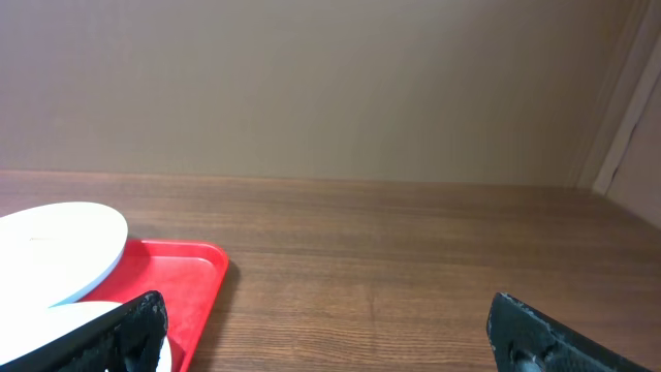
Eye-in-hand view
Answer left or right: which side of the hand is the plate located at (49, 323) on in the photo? left
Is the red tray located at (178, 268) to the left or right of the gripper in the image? left
